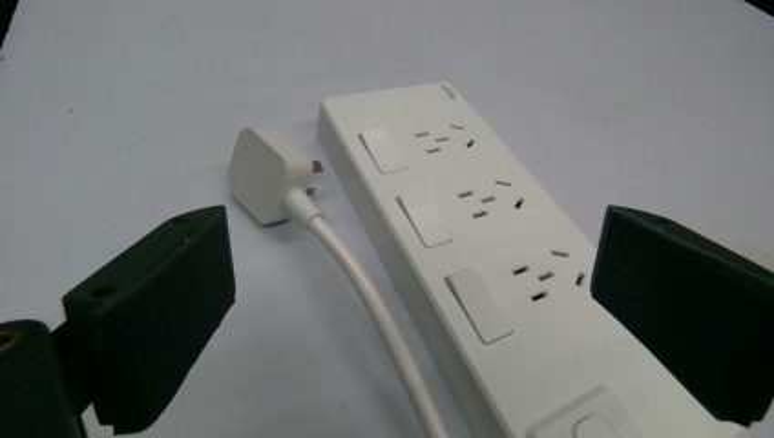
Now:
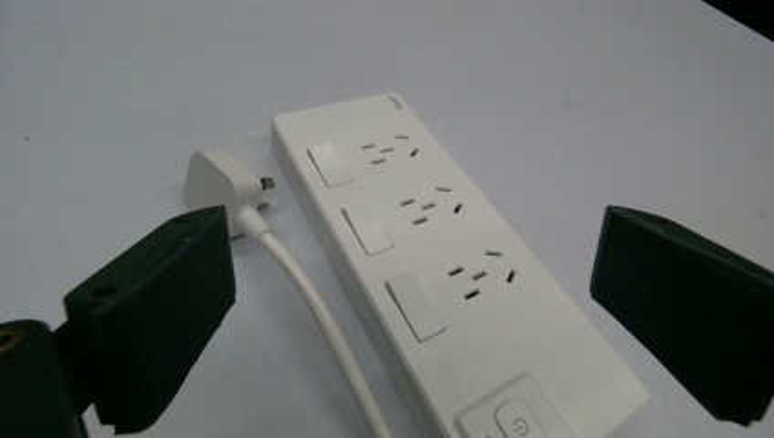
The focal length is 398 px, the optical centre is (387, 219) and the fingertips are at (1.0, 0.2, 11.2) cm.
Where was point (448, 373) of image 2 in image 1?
[517, 380]
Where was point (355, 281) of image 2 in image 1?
[412, 275]
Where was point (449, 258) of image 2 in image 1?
[513, 255]
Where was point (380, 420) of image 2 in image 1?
[441, 428]
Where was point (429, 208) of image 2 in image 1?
[489, 202]
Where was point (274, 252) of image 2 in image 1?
[325, 238]
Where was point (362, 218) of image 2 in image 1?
[418, 207]
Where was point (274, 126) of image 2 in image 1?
[324, 109]
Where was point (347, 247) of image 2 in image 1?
[403, 237]
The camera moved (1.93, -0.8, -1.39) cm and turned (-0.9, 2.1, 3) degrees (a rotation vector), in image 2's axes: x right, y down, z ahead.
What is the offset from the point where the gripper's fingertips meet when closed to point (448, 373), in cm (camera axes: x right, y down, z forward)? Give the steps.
In image 1: (517, 380)
Lens distortion: small
Corrected for the turn = (517, 380) rotated by (0.9, -2.1, -3) degrees = (508, 364)
Shift in x = 508 - 448 = 60 px
Pixels from centre = 508 - 387 = 121 px
Depth = (focal length * move right - pixels from centre * move ahead) / shift = (398 * 1.93 - 121 * (-1.39)) / 60 = (768.14 - (-168.19)) / 60 = 936.33 / 60 = 15.6 cm
Right of the camera = (x - centre x) * depth / focal length = (448 - 387) * 15.6 / 398 = 2.4 cm
Down from the camera = (y - centre y) * depth / focal length = (373 - 219) * 15.6 / 398 = 6.0 cm
From the fingertips = (right, down, depth) - fingertips = (2.4, 6.0, 15.6) - (1.0, 0.2, 11.2) = (1.4, 5.8, 4.4) cm
Between the fingers? no
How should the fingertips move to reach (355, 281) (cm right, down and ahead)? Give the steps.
In image 1: (412, 275)
Lens distortion: small
Corrected for the turn = (412, 275) rotated by (0.9, -2.1, -3) degrees = (400, 268)
Shift in x = 400 - 355 = 45 px
Pixels from centre = 400 - 387 = 13 px
Depth = (focal length * move right - pixels from centre * move ahead) / shift = (398 * 1.93 - 13 * (-1.39)) / 45 = (768.14 - (-18.07)) / 45 = 786.21 / 45 = 17.5 cm
Right of the camera = (x - centre x) * depth / focal length = (355 - 387) * 17.5 / 398 = -1.4 cm
Down from the camera = (y - centre y) * depth / focal length = (281 - 219) * 17.5 / 398 = 2.7 cm
From the fingertips = (right, down, depth) - fingertips = (-1.4, 2.7, 17.5) - (1.0, 0.2, 11.2) = (-2.4, 2.5, 6.3) cm
Between the fingers? no
